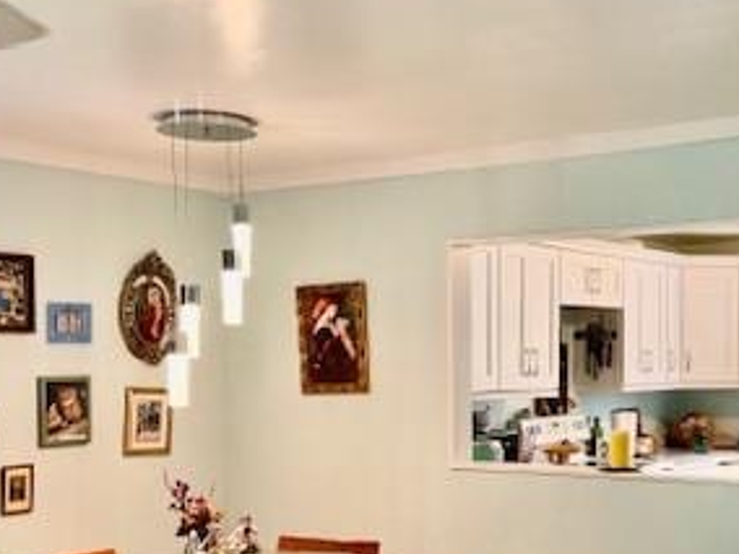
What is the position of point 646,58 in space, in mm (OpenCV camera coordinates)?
(783, -614, 3132)

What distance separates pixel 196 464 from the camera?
5.28 m

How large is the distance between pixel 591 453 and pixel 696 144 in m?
2.27

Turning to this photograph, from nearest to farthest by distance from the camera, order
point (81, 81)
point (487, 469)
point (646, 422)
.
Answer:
point (81, 81) < point (487, 469) < point (646, 422)

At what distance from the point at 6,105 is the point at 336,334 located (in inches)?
65.4

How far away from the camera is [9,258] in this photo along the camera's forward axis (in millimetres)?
4594

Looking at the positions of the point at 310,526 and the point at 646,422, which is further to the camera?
the point at 646,422

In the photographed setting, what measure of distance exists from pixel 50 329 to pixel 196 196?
97 centimetres

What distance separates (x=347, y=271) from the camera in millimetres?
4964

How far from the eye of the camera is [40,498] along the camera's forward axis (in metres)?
4.63

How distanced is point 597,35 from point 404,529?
250 centimetres

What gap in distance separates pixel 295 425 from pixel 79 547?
3.45 ft

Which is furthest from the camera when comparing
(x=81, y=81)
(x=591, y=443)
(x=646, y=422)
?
(x=646, y=422)

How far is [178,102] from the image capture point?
386 centimetres

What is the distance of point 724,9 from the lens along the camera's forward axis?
8.77 ft

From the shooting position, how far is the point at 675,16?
108 inches

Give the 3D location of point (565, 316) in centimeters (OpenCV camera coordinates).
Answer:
(105, 21, 589)

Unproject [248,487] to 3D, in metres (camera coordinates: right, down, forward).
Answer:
(-0.57, 1.00, 5.30)

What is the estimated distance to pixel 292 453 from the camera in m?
5.13

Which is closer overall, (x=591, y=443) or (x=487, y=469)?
(x=487, y=469)

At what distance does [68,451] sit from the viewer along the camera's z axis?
15.6 feet

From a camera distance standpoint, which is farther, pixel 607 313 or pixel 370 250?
pixel 607 313

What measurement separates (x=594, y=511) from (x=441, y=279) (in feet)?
3.82
